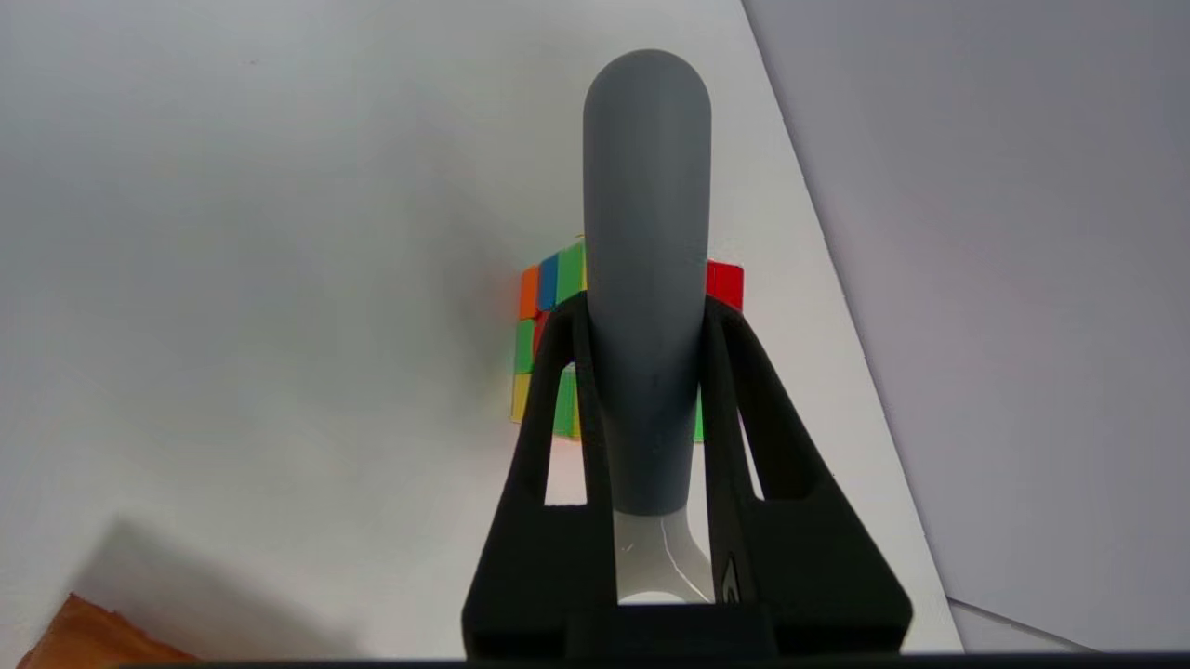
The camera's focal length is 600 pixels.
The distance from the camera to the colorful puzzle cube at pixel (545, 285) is 200 mm.
